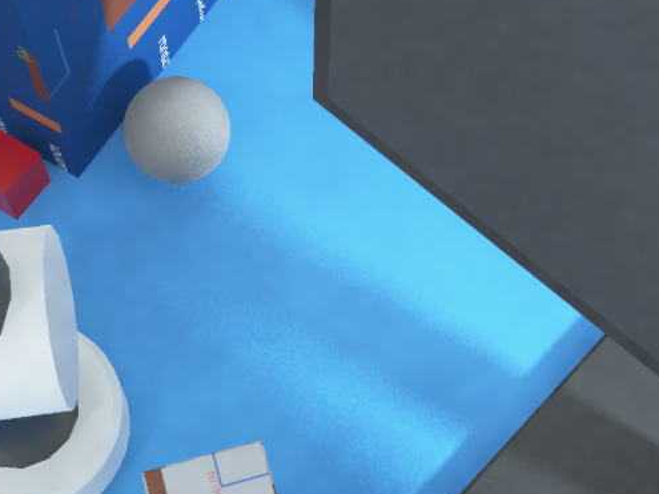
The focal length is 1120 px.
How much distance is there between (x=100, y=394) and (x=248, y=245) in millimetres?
121

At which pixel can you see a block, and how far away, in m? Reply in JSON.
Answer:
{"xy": [7, 173], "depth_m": 0.578}

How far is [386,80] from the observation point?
0.43 m

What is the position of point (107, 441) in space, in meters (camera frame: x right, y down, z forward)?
(-0.102, 0.089, 0.512)

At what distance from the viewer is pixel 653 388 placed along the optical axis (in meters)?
0.56

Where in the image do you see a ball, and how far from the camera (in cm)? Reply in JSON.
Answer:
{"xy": [176, 129], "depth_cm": 56.5}

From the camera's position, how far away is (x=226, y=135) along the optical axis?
1.924ft

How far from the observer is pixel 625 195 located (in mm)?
366

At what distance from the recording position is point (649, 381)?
0.56 m

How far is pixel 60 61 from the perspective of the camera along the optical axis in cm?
53.3

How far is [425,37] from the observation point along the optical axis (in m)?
0.39

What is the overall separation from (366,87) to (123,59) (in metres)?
0.20

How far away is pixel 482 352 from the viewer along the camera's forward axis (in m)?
0.57

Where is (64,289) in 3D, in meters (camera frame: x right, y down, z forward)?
(-0.106, 0.017, 0.444)
